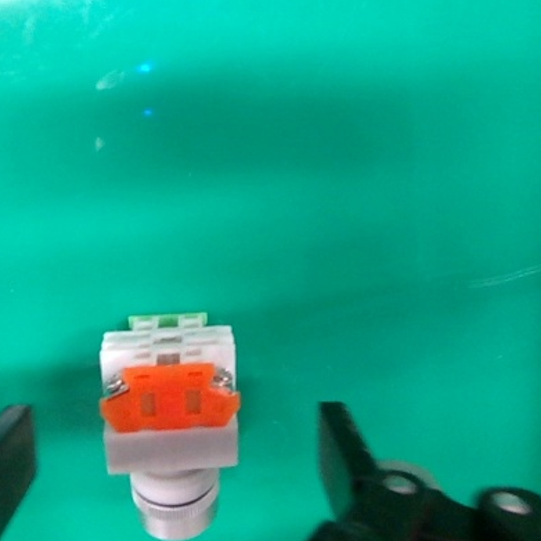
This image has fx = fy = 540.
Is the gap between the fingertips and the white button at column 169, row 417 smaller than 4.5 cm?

yes

